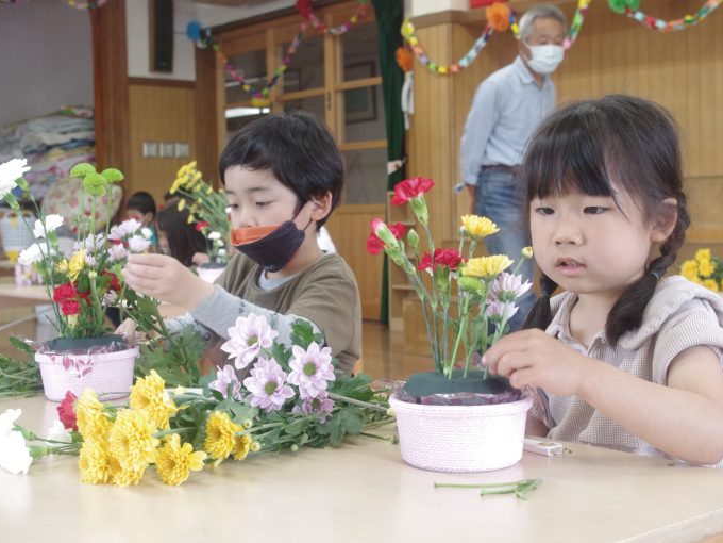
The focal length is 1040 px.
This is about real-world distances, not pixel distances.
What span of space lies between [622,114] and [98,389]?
2.73 feet

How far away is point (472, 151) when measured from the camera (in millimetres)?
4841

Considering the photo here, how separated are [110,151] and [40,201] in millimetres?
993

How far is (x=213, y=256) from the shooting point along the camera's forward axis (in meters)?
3.84

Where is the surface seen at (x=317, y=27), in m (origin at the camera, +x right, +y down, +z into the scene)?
(-0.34, -1.89, 8.03)

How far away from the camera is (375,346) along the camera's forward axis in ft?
21.3

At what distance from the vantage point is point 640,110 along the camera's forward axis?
1.32 m

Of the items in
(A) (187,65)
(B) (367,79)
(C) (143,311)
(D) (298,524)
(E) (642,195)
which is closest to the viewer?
(D) (298,524)

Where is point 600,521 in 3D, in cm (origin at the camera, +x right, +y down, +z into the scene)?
(20, 21, 86)

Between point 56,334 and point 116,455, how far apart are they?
2.12 ft

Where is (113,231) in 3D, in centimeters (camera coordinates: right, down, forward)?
(-39, -6, 164)

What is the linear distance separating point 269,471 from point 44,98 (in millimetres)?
10895

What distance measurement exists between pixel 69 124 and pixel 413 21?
166 inches

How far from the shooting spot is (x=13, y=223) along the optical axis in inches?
295

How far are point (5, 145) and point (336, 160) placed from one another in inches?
352

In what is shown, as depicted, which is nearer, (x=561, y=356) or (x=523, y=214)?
(x=561, y=356)

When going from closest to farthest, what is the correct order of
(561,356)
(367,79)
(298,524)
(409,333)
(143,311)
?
(298,524)
(561,356)
(143,311)
(409,333)
(367,79)

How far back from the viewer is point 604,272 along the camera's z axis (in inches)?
49.8

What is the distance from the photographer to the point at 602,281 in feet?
4.20

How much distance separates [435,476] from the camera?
1022 mm

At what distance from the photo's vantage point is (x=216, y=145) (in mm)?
9624

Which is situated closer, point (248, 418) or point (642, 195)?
point (248, 418)

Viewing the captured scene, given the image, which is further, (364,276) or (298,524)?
(364,276)
